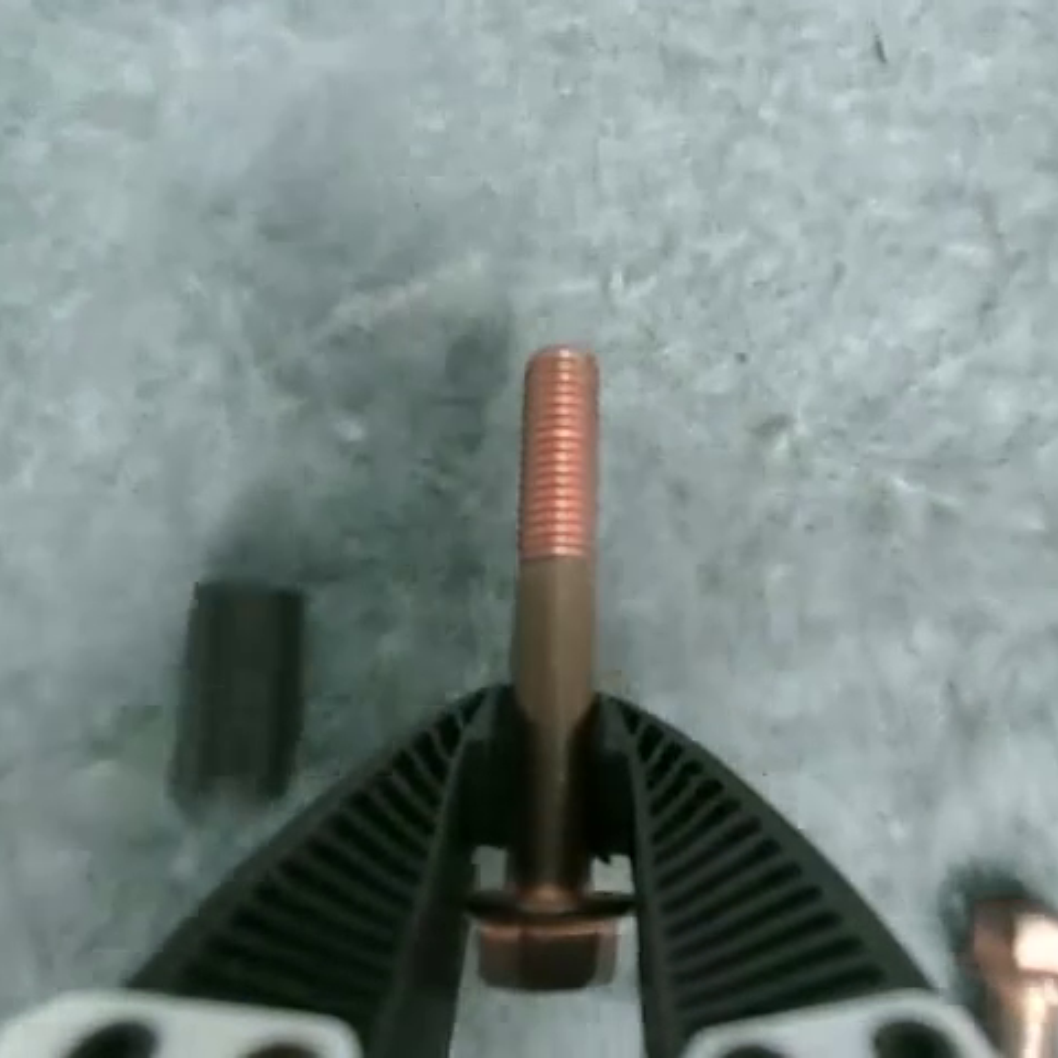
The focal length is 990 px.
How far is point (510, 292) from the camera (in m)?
0.189
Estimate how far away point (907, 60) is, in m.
0.197
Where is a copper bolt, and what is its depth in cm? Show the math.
Position in the image: (554, 519)
Edge pixels: (553, 347), (553, 988)
Size in the image = 988 - 347 = 641 px
True size: about 8.3 cm
Depth = focal length * true size / size in the image = 990 * 8.3 / 641 = 12.8 cm
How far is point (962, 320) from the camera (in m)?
0.179
